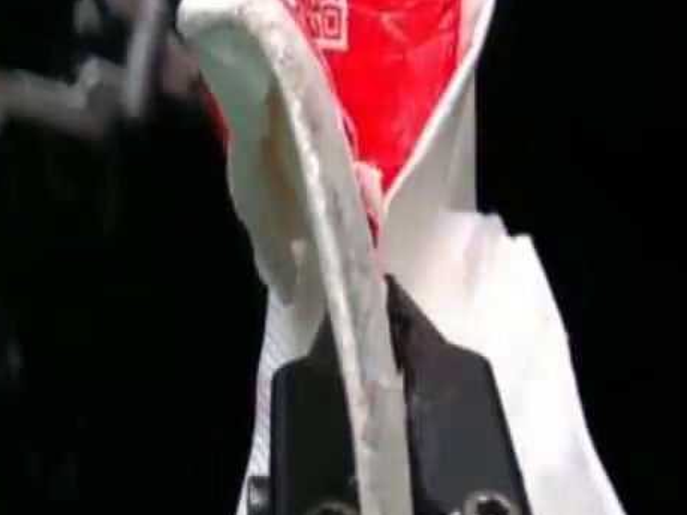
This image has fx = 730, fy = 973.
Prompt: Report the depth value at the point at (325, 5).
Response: It's roughly 13.8 centimetres from the lens.

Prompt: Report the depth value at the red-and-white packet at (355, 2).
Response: It's roughly 14.1 centimetres from the lens.

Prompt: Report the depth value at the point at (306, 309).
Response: It's roughly 13.0 centimetres from the lens.

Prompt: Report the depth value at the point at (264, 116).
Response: It's roughly 11.1 centimetres from the lens.

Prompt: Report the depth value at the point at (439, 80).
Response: It's roughly 14.2 centimetres from the lens.

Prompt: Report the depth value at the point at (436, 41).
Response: It's roughly 14.5 centimetres from the lens.

